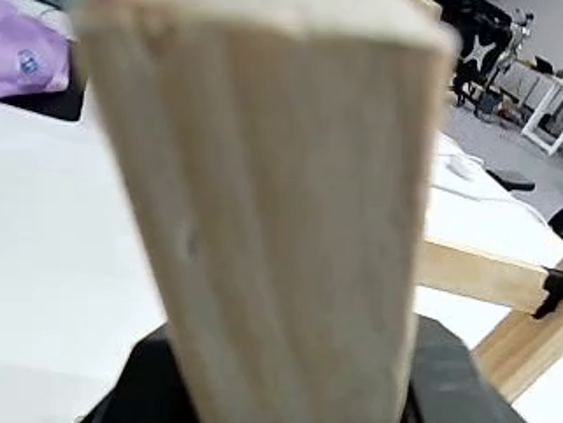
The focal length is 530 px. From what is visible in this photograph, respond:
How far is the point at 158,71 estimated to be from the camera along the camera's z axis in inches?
1.75

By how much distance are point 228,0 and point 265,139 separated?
1.1 cm

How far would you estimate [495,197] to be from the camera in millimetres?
916

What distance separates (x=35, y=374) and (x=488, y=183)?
880mm

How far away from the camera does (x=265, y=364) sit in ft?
0.18

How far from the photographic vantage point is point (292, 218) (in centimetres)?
5.0

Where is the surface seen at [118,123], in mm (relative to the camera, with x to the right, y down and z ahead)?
(-14, -7, 47)

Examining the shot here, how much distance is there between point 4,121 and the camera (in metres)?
0.50

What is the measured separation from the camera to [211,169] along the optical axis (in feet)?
0.16

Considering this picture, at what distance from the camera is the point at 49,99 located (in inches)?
22.74

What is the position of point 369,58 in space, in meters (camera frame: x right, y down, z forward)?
(0.007, -0.012, 0.044)

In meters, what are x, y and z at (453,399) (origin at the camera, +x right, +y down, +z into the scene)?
(0.020, 0.022, 0.058)

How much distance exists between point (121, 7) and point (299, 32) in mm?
14

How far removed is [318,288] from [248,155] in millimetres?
15

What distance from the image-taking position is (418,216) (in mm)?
50

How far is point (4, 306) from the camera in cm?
31.4

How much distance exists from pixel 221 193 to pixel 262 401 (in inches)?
0.93

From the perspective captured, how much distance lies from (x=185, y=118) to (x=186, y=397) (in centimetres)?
3.4
